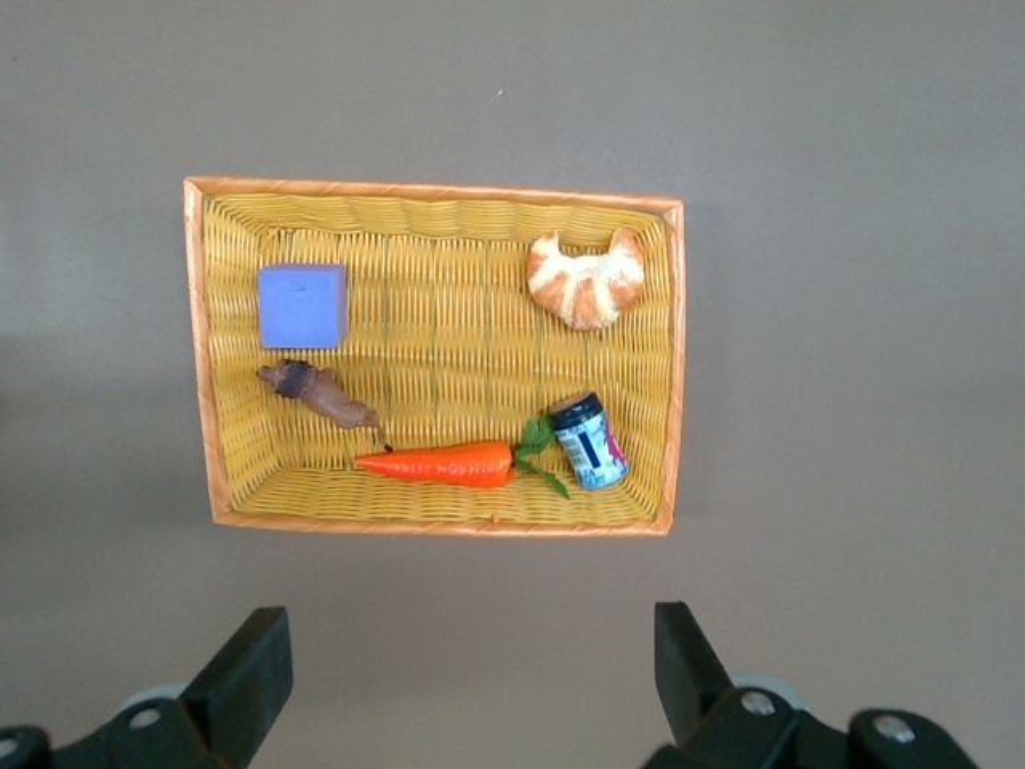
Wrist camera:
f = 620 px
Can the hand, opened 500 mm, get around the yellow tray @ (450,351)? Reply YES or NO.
YES
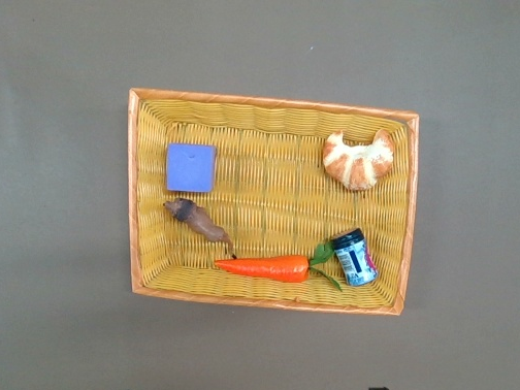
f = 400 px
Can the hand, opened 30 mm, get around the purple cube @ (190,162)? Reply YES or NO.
NO
